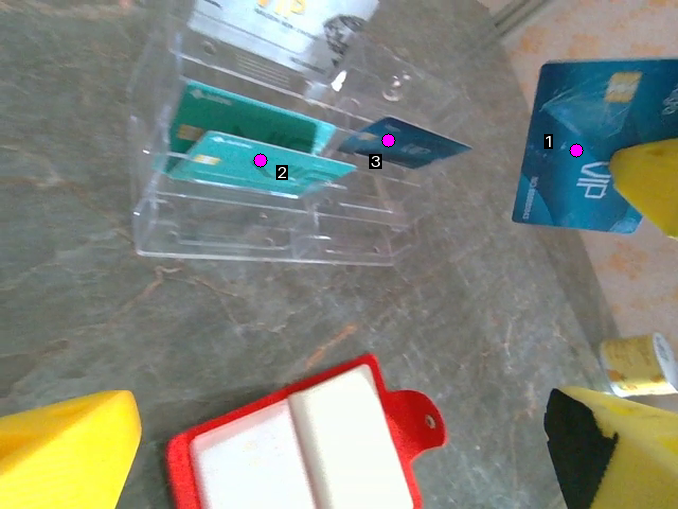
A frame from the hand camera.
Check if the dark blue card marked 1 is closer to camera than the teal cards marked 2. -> Yes.
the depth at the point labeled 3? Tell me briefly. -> About 10.3 inches.
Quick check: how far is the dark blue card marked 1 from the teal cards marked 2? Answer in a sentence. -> I get 5.6 inches.
